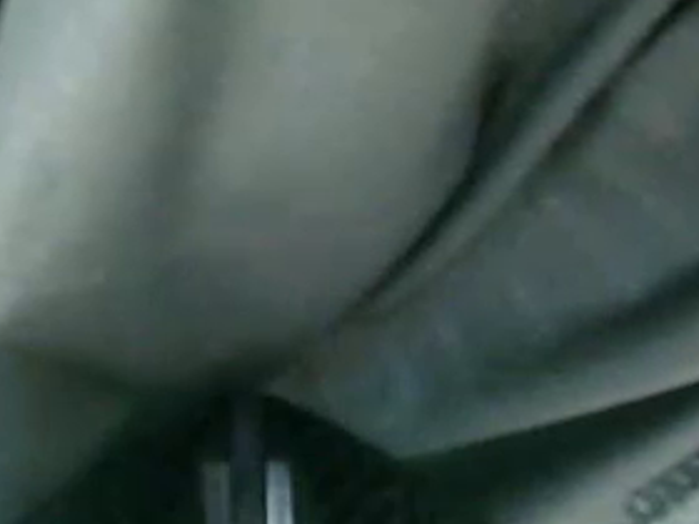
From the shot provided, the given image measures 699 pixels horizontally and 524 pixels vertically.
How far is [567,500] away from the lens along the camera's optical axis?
0.364 feet

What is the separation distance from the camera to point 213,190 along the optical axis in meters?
0.098

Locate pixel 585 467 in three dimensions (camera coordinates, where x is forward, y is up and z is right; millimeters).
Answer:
(111, -20, 23)

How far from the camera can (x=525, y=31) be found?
10.0 centimetres

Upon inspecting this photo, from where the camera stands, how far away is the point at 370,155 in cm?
10.1

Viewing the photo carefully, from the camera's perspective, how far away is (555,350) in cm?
10.8

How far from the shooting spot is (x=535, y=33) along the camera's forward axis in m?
0.100

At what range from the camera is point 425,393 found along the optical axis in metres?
0.112

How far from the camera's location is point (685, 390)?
107 millimetres

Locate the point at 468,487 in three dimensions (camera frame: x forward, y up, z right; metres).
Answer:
(0.113, -0.022, 0.012)

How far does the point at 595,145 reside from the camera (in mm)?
103

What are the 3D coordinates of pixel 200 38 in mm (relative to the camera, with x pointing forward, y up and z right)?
(90, 18, -12)

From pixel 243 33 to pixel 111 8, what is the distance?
1.1 centimetres
